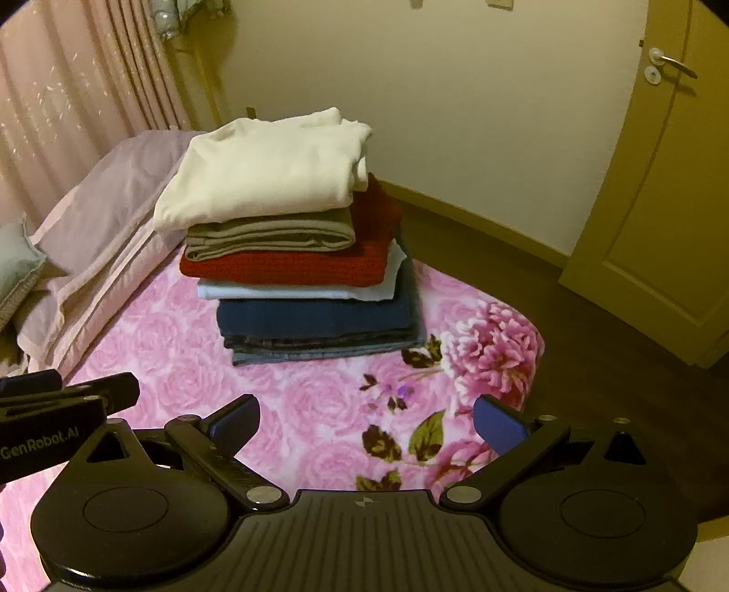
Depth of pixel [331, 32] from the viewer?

~1.102m

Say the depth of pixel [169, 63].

~1.297m

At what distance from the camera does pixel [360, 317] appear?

~0.501m

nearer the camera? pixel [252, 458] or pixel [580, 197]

pixel [252, 458]

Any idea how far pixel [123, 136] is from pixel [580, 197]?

~2.240m

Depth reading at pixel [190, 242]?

~0.404m

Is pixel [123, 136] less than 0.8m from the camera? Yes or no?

no

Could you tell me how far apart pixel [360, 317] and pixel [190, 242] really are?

~0.265m

